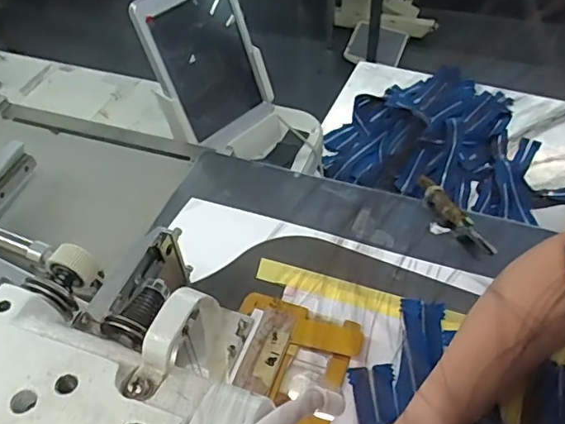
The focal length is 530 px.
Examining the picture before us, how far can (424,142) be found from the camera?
3.084 feet

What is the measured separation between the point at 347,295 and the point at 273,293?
0.228 ft

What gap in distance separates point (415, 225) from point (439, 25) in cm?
199.8

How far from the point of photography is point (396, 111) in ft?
3.450

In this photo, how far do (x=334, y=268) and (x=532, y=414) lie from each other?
213mm

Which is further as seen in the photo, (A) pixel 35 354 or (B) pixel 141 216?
(B) pixel 141 216

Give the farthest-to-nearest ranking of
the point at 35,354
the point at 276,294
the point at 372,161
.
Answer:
the point at 372,161 > the point at 276,294 > the point at 35,354

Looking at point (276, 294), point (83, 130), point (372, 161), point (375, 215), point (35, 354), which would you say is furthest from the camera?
point (372, 161)

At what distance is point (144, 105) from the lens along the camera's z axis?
0.905 m

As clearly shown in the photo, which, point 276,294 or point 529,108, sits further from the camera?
point 529,108

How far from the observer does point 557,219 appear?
898mm

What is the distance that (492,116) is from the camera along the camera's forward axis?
102.7 cm

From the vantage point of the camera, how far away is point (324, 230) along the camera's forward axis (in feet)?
1.801

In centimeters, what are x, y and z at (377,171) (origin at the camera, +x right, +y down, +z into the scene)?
(16.7, -6.9, 94.0)

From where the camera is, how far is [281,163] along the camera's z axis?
817mm

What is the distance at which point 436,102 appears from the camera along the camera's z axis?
3.278 ft

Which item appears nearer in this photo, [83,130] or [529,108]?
[83,130]

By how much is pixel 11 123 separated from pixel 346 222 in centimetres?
46.0

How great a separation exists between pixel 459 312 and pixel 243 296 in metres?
0.200

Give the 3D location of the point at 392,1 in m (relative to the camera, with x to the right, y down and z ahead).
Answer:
(0.482, -0.909, 2.420)

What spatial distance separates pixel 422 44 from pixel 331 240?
6.282 ft

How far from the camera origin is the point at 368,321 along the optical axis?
0.467 meters

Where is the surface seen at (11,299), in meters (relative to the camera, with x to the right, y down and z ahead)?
(-0.104, 0.034, 0.202)
